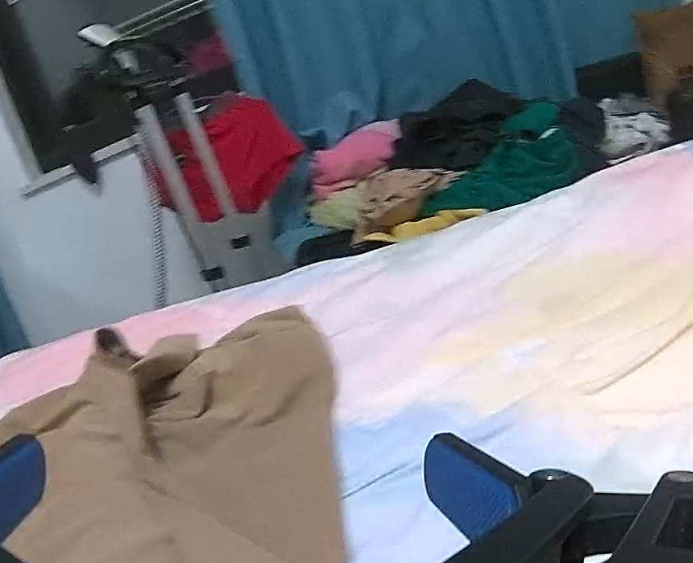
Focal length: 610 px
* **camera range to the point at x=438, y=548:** 32 centimeters
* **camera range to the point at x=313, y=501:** 38 centimeters
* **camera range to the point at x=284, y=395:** 49 centimeters
